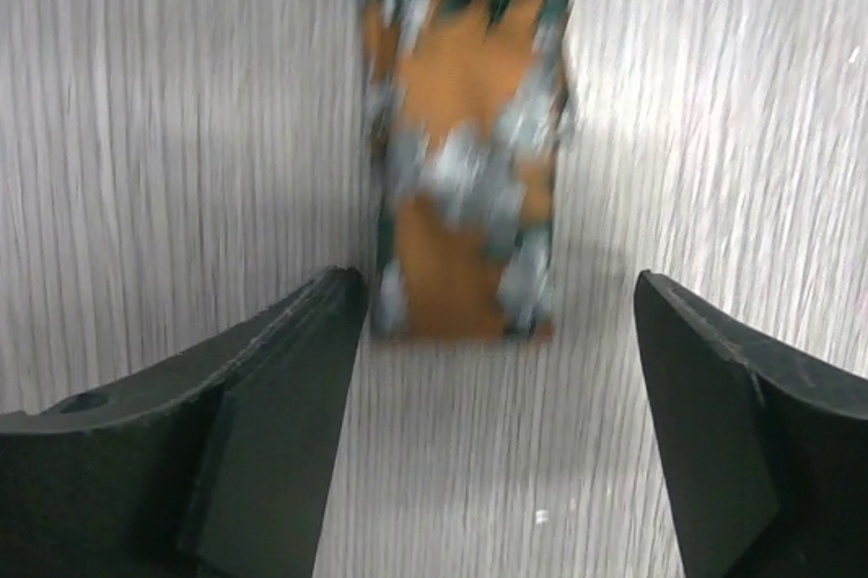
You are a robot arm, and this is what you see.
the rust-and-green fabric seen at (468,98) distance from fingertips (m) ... 0.049
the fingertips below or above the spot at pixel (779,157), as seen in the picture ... below
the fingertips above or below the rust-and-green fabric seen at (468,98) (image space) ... below
